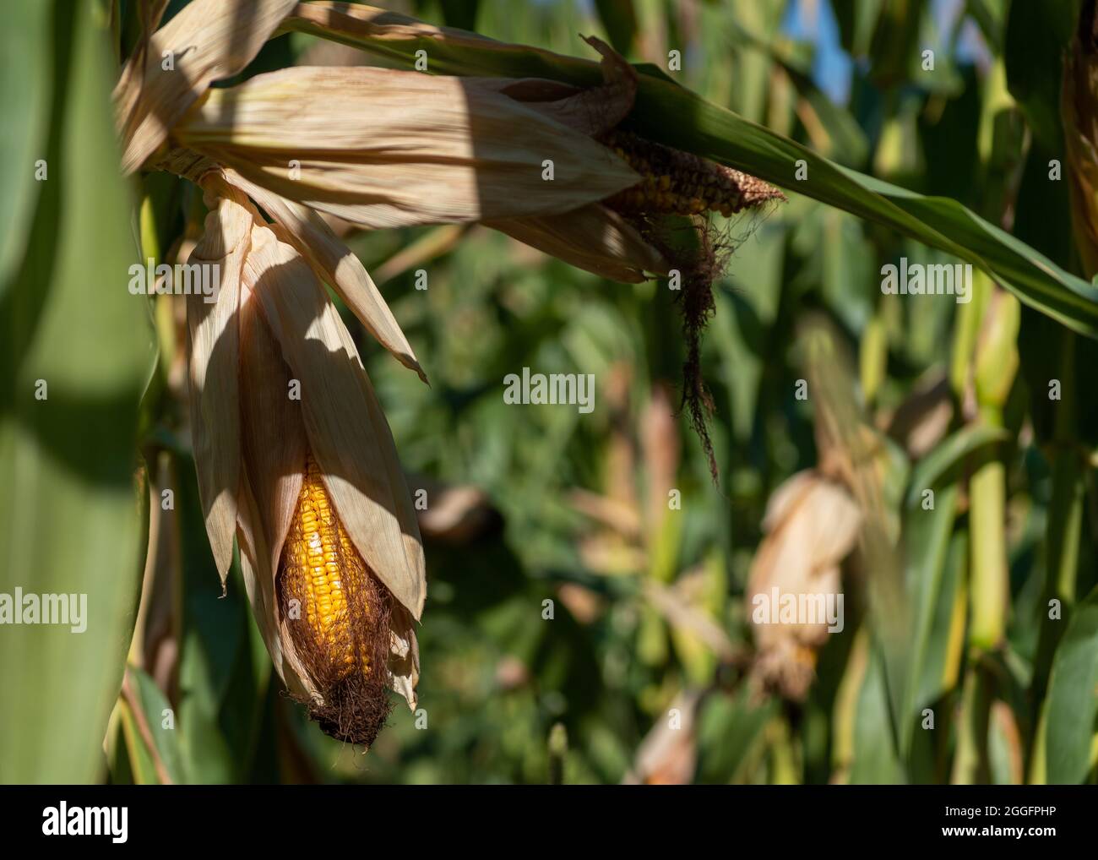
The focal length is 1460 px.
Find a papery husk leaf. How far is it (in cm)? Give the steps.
Location: (399, 146)
Endpoints: (182, 120), (639, 179)
Span in the image = sqrt((639 - 182)**2 + (179 - 120)**2) = 461 px
Real span ~ 18.9 cm
Distance = focal length * real span / span in the image = 1460 * 18.9 / 461 = 59.9 cm
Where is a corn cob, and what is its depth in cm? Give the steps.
Location: (324, 584)
Endpoints: (308, 458), (339, 677)
Span in the image = sqrt((339 - 308)**2 + (677 - 458)**2) = 221 px
Real span ~ 9.3 cm
Distance = focal length * real span / span in the image = 1460 * 9.3 / 221 = 61.4 cm
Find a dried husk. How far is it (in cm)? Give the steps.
Location: (288, 431)
Endpoints: (231, 189), (362, 703)
Span in the image = sqrt((362 - 231)**2 + (703 - 189)**2) = 530 px
Real span ~ 22.2 cm
Distance = focal length * real span / span in the image = 1460 * 22.2 / 530 = 61.2 cm
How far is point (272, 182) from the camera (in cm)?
60.7
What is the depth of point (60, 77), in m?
0.460
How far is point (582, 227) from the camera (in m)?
0.618
